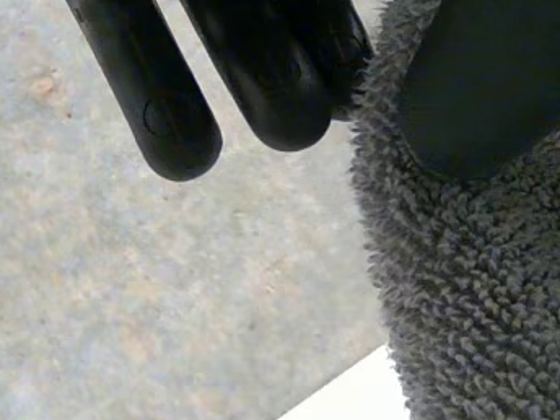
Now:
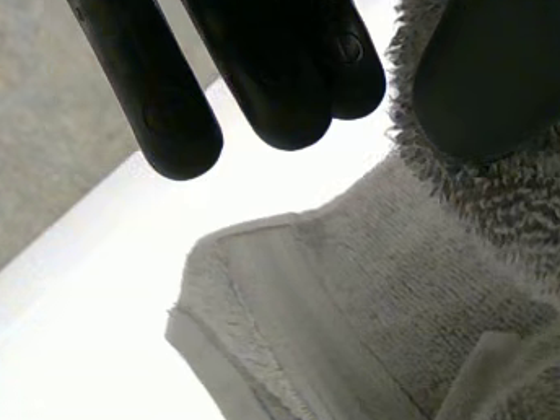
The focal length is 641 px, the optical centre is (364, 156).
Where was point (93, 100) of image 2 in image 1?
[224, 380]
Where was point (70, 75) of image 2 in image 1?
[208, 354]
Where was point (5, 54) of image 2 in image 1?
[155, 329]
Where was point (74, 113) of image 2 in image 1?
[203, 392]
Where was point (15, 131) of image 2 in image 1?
[144, 404]
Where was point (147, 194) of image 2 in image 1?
out of view
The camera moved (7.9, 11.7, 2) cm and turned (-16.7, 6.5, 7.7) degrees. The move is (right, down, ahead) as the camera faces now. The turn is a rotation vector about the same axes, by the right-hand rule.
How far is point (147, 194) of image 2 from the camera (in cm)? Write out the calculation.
Match in image 1: out of view, so can't triangulate
Depth by eye ≈ 58.1 cm
